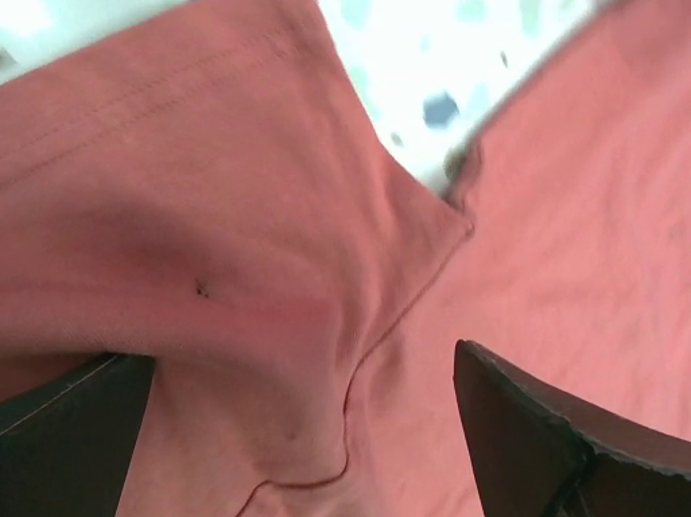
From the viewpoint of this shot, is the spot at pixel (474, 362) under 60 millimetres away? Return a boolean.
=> false
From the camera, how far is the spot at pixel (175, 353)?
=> About 137 millimetres.
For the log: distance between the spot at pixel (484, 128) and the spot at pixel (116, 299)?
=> That's roughly 140 millimetres.
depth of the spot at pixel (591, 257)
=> About 247 millimetres from the camera.
